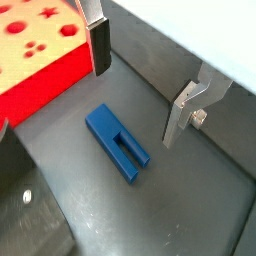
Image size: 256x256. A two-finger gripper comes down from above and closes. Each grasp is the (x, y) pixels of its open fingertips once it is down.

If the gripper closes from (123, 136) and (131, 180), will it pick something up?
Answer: No

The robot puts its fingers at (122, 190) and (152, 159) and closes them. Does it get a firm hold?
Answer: No

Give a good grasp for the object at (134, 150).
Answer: [[99, 158], [130, 127]]

